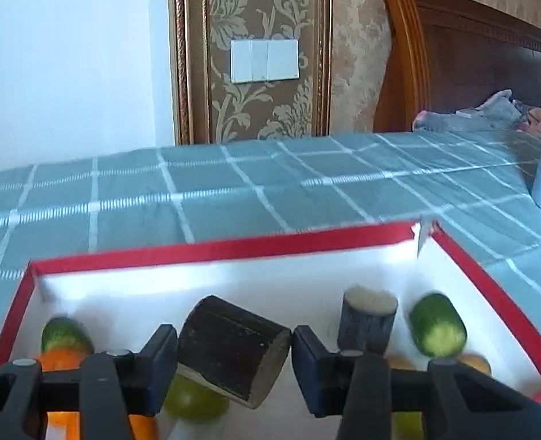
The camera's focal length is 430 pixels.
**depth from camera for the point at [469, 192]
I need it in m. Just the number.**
0.502

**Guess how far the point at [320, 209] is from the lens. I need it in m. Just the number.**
0.437

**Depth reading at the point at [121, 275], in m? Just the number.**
0.288

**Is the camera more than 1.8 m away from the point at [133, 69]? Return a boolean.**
false

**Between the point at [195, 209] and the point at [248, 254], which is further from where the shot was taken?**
point at [195, 209]

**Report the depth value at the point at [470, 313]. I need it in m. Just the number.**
0.283

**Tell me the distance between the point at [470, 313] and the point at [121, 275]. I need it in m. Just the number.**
0.253

